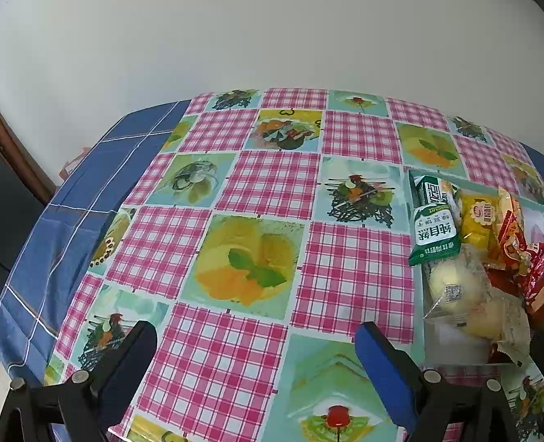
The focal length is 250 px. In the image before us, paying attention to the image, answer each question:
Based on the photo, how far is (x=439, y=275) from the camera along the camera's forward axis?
0.609 ft

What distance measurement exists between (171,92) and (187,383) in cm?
64.8

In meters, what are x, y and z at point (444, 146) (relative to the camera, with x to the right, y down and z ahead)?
(0.296, -0.137, 0.349)

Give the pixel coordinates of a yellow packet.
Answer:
(479, 222)

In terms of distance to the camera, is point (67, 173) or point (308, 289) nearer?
point (308, 289)

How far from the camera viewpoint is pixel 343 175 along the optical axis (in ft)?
1.095

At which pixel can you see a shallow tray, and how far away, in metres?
(453,341), 0.180 metres

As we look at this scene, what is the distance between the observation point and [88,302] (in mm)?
255

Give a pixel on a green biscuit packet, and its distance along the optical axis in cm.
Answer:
(434, 230), 19.1 cm

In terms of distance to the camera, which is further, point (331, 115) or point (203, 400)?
point (331, 115)

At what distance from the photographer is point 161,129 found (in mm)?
504

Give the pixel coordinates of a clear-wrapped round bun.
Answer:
[457,284]

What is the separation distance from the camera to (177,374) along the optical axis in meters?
0.194

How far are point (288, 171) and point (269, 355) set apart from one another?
0.241 metres

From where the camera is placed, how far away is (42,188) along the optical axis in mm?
1021

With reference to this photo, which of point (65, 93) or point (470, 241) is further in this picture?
point (65, 93)

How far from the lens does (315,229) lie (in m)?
0.285

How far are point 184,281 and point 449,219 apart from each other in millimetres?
278

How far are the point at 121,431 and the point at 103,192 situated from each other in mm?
401

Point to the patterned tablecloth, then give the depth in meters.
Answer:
(255,185), 0.342 meters

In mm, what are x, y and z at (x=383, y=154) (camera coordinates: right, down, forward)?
(168, -104, 348)

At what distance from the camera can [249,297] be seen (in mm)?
242
